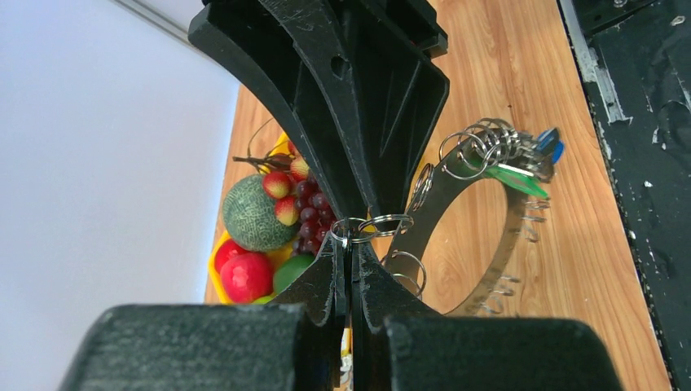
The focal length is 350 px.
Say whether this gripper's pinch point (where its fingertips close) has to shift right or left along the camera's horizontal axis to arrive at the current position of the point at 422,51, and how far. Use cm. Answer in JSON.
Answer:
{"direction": "right", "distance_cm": 3.5}

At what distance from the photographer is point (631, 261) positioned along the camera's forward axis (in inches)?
11.01

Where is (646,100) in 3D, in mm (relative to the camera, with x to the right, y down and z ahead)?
(257, -86, 304)

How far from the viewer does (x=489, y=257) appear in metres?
0.357

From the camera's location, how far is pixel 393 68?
0.157 m

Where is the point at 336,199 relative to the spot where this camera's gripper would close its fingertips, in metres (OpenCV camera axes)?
(-0.006, -0.017, 0.021)

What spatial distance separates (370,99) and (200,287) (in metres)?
0.711

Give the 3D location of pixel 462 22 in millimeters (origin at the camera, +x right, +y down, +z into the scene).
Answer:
(150, -239, 475)

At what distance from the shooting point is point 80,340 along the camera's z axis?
1.874ft

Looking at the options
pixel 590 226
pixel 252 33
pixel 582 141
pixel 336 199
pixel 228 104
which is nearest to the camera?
pixel 252 33

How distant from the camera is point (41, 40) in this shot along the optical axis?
63.3 cm

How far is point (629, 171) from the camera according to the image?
0.297 metres

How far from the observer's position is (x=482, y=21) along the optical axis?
45.2 cm

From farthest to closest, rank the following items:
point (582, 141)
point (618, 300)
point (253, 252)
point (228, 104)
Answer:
point (228, 104), point (253, 252), point (582, 141), point (618, 300)

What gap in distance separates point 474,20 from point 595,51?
16.6 cm

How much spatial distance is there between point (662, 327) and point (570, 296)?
60 millimetres

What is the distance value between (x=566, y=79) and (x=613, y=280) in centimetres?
20.3

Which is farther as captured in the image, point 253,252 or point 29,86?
point 29,86

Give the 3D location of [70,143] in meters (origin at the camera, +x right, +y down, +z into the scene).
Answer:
(-0.507, -0.099, 0.627)

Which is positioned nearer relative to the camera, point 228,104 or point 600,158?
point 600,158

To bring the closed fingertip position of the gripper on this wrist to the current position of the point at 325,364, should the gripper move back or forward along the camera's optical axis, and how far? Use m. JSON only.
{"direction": "back", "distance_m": 0.093}

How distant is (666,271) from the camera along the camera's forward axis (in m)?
0.263

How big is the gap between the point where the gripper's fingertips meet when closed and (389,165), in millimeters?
39

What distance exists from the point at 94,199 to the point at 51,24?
33.8 centimetres

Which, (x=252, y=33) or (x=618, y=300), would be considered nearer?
(x=252, y=33)

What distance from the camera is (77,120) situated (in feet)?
2.110

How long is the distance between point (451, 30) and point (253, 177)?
13.69 inches
